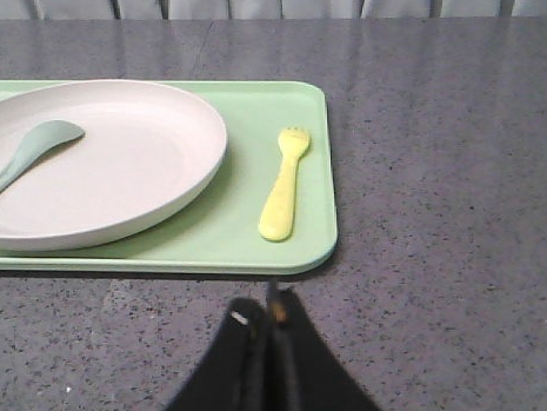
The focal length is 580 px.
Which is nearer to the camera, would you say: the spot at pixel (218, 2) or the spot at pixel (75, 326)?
the spot at pixel (75, 326)
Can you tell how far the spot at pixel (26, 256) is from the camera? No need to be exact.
approx. 0.36 metres
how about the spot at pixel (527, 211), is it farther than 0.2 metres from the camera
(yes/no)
yes
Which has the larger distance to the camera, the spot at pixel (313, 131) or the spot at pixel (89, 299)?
the spot at pixel (313, 131)
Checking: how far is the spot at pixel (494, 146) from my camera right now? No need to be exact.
approx. 0.48 metres
